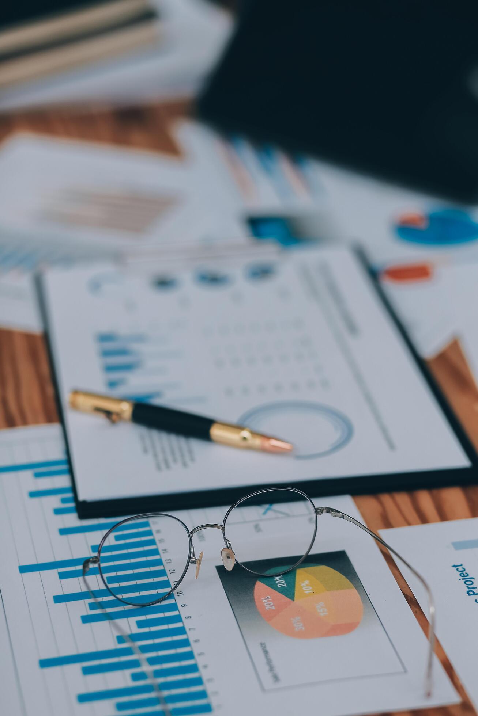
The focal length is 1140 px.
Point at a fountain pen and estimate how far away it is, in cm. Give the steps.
Pixel: (175, 422)
Endpoints: (70, 396), (291, 448)
Span in the image = √((291 − 70)² + (448 − 396)²) = 227 px
True span ≈ 12.1 cm
Distance = focal length × true span / span in the image = 1140 × 12.1 / 227 = 60.8 cm
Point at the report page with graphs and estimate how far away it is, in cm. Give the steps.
Pixel: (241, 374)
Endpoints: (52, 351), (436, 397)
Span in the image = √((436 − 52)² + (397 − 351)²) = 387 px
True span ≈ 22.2 cm
Distance = focal length × true span / span in the image = 1140 × 22.2 / 387 = 65.4 cm
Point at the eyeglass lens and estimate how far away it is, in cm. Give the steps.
Pixel: (145, 560)
Endpoints: (108, 607), (174, 518)
Span in the image = √((174 − 108)² + (607 − 518)²) = 111 px
True span ≈ 5.3 cm
Distance = focal length × true span / span in the image = 1140 × 5.3 / 111 = 54.4 cm
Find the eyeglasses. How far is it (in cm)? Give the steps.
Pixel: (172, 551)
Endpoints: (83, 565), (384, 542)
Span in the image = √((384 − 83)² + (565 − 542)²) = 302 px
True span ≈ 14.6 cm
Distance = focal length × true span / span in the image = 1140 × 14.6 / 302 = 55.1 cm
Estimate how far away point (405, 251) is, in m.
0.777
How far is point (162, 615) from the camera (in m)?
0.523
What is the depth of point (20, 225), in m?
0.770
